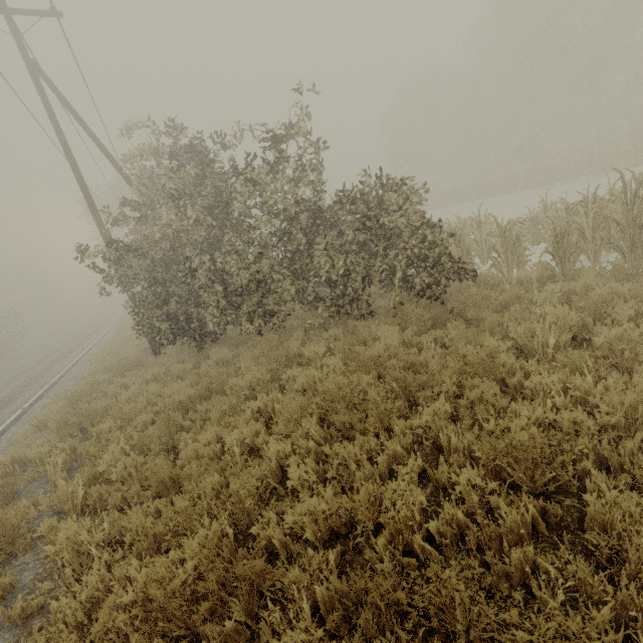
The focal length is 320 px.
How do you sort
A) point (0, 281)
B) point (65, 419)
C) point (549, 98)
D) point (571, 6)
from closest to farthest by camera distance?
point (65, 419) → point (571, 6) → point (549, 98) → point (0, 281)

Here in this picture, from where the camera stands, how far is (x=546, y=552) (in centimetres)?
259

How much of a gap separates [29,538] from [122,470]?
125cm

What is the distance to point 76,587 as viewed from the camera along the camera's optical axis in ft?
11.1

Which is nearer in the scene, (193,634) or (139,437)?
(193,634)

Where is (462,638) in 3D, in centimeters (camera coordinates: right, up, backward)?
(91, -205, -208)

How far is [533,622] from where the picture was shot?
1873 millimetres

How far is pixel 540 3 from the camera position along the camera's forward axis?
2386 centimetres

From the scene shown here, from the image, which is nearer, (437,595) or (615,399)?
(437,595)

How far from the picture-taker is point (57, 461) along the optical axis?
632 cm

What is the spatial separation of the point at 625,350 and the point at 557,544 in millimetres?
2988

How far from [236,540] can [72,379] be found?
48.9ft

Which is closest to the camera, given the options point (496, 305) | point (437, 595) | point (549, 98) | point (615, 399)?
point (437, 595)

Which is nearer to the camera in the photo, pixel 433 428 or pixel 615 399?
pixel 615 399

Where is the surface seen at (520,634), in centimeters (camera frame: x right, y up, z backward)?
(110, -172, -177)

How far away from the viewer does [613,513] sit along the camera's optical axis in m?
2.41

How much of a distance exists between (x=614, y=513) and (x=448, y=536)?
1231 mm

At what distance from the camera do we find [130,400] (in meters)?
8.59

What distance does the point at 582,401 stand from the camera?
3.64 metres

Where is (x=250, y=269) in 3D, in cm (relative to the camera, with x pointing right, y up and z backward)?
(-162, 119, -738)
